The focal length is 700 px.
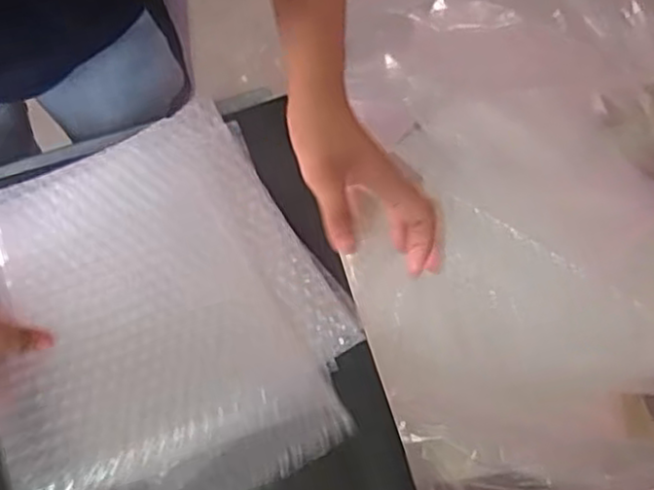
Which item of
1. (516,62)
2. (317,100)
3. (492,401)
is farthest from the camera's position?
(516,62)

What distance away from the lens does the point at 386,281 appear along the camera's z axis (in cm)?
86.3

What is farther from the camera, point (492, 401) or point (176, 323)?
point (492, 401)

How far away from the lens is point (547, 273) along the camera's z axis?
76.3 cm

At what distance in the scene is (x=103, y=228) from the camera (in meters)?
0.544

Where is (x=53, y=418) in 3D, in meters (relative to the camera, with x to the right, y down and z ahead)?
(-0.204, 0.130, 0.493)

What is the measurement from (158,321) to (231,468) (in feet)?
0.408

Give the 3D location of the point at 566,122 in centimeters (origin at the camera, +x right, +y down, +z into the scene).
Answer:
(27.9, -14.5, 88.5)

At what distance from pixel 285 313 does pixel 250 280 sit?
3.9 centimetres

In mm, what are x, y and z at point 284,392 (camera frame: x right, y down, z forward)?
(-34, 113, 531)

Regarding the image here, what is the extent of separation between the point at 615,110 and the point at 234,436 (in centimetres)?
66.8

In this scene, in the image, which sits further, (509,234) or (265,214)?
(509,234)

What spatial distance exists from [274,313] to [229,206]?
0.099m

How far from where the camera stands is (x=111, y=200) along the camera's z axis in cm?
55.2

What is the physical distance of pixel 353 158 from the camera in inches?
18.59

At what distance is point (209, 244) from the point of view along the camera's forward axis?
0.558m

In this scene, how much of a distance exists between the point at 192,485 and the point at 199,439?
0.107ft

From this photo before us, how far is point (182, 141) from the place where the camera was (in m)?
0.587

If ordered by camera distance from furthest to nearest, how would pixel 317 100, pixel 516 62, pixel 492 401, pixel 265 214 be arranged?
pixel 516 62
pixel 492 401
pixel 265 214
pixel 317 100

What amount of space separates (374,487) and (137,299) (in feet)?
0.884

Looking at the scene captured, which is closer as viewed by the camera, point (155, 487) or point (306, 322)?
point (155, 487)

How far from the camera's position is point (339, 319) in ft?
1.933

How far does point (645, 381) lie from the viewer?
90.4cm
